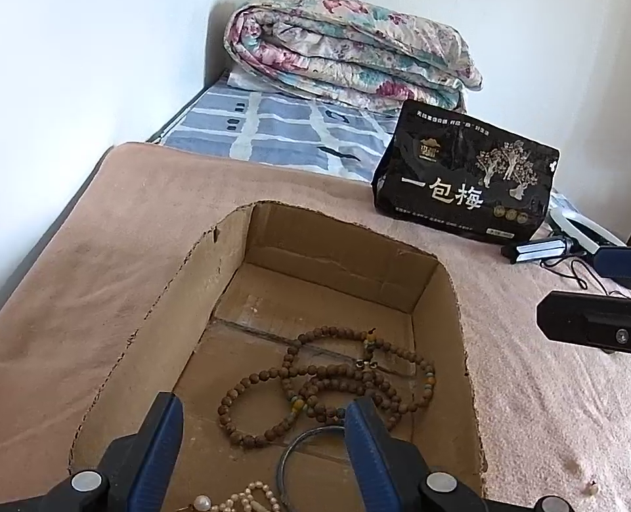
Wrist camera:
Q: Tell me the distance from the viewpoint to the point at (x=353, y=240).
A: roughly 32.8 cm
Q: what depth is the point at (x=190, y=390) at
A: roughly 22.8 cm
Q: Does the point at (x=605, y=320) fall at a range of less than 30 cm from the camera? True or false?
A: true
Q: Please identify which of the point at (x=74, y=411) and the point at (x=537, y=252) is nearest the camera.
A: the point at (x=74, y=411)
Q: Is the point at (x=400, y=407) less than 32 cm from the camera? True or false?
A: true
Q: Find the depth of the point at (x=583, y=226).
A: roughly 74.5 cm
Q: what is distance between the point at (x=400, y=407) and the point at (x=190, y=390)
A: roughly 13.4 cm
